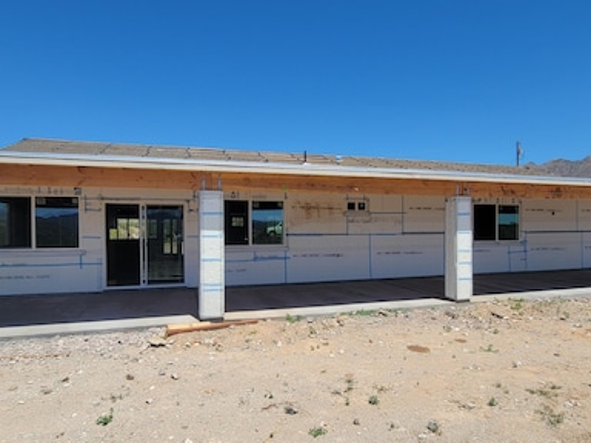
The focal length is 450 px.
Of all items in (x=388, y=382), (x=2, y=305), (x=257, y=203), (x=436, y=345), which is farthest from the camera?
(x=257, y=203)

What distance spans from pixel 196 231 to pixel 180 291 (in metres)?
1.34

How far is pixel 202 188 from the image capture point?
682 cm

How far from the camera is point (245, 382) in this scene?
15.4ft

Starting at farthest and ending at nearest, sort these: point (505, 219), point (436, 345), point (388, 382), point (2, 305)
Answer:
point (505, 219)
point (2, 305)
point (436, 345)
point (388, 382)

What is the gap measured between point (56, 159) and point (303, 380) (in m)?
4.31

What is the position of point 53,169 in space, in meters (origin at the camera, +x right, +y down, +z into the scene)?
(-3.34, -0.71, 6.26)

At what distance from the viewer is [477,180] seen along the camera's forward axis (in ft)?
26.0

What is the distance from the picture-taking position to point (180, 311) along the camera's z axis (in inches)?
296

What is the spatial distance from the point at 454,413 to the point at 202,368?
2.78 meters

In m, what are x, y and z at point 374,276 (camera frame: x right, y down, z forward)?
(2.01, 1.38, 11.21)

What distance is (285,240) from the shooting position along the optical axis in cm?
1046

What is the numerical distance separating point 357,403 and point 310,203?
22.5 feet

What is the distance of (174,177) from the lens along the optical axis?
22.1ft

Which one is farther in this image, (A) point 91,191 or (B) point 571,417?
(A) point 91,191

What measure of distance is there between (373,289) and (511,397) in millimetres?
5588

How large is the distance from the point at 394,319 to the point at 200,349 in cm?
324

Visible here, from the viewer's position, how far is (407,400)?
13.7ft

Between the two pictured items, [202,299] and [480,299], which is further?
[480,299]

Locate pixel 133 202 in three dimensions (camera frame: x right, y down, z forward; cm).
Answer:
(-340, -40, 947)

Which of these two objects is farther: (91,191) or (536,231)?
(536,231)

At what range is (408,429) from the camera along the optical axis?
3.58 meters

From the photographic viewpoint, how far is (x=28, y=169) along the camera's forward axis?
620cm
